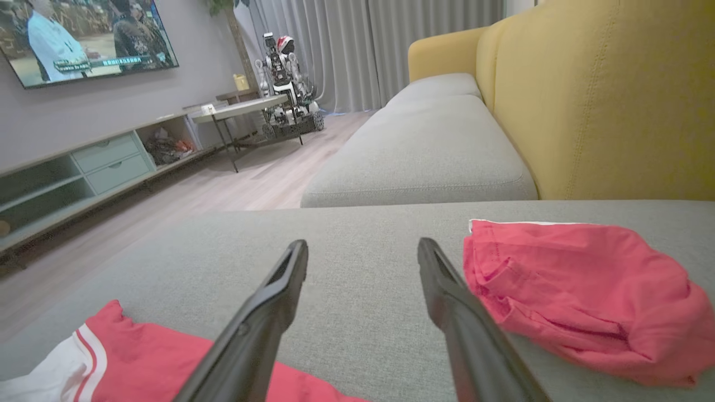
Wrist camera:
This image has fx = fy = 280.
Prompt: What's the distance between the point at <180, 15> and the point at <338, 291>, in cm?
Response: ~349.1 centimeters

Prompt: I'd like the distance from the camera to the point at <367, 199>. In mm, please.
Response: The depth is 659 millimeters.

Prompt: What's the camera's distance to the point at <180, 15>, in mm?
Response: Roughly 2650 millimeters from the viewpoint.

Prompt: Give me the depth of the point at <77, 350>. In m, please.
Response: That's 0.288 meters.

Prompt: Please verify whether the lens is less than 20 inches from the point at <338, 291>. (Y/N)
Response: Y

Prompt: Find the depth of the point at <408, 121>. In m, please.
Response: It's about 1.027 meters away.

